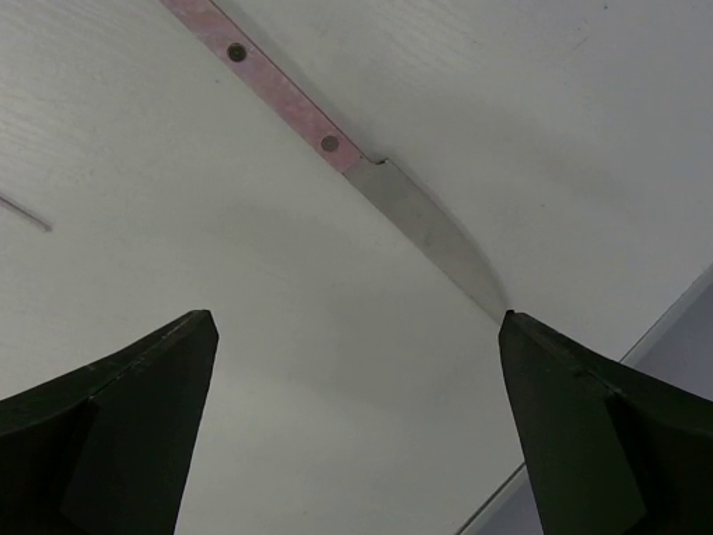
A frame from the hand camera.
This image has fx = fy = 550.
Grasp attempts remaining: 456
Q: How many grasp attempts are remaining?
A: 456 grasp attempts
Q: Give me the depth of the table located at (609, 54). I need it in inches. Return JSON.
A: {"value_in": 8.2}
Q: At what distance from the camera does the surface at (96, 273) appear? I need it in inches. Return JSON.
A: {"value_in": 8.9}
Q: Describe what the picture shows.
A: A knife with a pink handle lies on a white surface, with two dark gripper fingers at the bottom of the view and the end of a thin metal rod at the left edge.
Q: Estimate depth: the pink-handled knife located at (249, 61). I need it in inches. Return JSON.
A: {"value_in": 7.4}
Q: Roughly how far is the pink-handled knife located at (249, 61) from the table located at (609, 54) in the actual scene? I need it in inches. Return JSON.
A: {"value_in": 5.4}
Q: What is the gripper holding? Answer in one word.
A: Nothing
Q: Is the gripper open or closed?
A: The gripper is open.
